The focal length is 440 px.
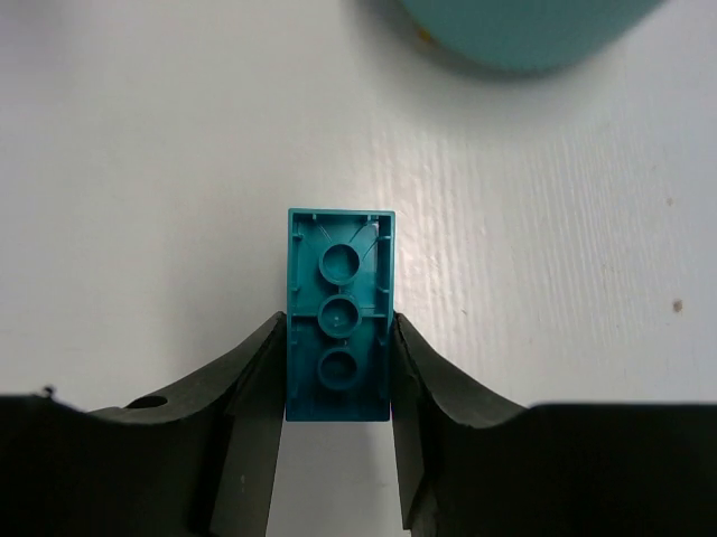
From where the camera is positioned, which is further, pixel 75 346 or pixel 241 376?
pixel 75 346

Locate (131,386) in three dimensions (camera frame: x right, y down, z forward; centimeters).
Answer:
(-11.4, 5.6, 21.9)

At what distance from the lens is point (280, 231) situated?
22.3cm

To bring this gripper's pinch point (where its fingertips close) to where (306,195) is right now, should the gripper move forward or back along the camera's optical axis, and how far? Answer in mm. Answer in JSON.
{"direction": "forward", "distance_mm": 75}

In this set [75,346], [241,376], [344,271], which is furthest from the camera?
[75,346]

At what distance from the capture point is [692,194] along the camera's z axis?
0.757 feet

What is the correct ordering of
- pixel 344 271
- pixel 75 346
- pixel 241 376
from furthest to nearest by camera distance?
pixel 75 346 → pixel 344 271 → pixel 241 376

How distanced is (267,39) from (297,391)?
186mm

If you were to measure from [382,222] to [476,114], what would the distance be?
127 millimetres

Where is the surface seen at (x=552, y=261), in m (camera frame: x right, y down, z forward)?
(0.101, -0.007, 0.227)

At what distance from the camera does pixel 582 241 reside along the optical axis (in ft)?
0.749

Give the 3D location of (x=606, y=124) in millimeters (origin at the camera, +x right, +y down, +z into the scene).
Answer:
(131, -80, 230)

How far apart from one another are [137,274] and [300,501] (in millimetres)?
141

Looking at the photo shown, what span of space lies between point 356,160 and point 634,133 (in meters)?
0.149

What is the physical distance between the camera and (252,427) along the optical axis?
92mm

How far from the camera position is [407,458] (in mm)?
91

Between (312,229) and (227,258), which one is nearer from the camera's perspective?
(312,229)

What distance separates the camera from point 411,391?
0.088 m

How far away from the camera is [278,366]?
0.392 ft

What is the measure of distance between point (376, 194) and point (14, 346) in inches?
7.80

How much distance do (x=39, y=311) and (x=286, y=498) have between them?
0.156m

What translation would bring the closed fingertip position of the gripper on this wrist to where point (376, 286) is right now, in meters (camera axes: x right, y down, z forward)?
(0.012, -0.013, -0.016)

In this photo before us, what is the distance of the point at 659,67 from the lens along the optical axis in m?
0.232

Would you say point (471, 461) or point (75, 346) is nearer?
point (471, 461)

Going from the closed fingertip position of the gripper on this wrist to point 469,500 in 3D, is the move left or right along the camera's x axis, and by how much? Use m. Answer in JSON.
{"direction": "right", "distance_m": 0.020}

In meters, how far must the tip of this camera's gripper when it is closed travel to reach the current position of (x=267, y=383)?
0.047

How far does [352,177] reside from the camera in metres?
0.225
